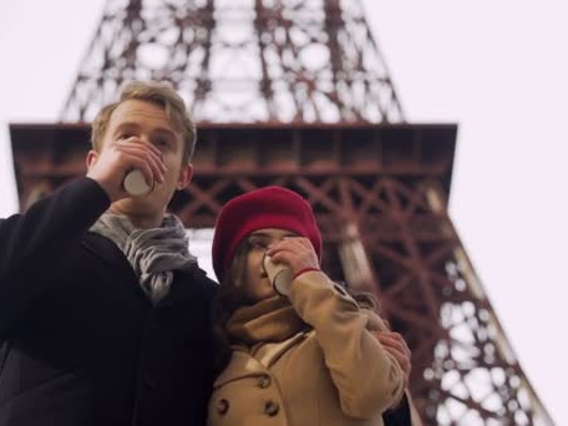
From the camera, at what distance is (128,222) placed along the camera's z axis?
1.88m

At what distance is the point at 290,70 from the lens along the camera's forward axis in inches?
496

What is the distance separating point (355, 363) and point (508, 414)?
631 centimetres

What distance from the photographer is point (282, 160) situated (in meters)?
10.1

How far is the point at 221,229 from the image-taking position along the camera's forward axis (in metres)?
2.02

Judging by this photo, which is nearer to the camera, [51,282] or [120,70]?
[51,282]

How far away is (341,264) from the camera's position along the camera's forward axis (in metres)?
9.27

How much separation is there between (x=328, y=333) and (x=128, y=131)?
29.5 inches

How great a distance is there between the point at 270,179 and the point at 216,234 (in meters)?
7.82

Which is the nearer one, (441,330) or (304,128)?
(441,330)

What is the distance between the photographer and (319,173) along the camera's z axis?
9.89 m

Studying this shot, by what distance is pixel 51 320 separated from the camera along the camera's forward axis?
1556 millimetres

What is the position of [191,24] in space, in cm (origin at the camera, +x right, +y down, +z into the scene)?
(-183, -372, 1415)

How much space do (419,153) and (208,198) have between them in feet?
9.99

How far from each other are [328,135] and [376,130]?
0.68 metres

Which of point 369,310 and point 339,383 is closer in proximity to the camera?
point 339,383

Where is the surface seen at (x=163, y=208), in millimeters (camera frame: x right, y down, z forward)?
(-332, -12, 1985)

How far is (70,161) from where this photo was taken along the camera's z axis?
9.62m

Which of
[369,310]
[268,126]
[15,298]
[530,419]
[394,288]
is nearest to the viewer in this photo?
[15,298]

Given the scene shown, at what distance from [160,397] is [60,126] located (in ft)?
28.8

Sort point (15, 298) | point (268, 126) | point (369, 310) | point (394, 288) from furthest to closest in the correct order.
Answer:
1. point (268, 126)
2. point (394, 288)
3. point (369, 310)
4. point (15, 298)

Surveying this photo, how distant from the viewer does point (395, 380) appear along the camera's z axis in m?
1.57

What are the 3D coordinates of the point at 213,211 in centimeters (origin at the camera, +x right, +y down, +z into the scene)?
(-93, -2, 948)
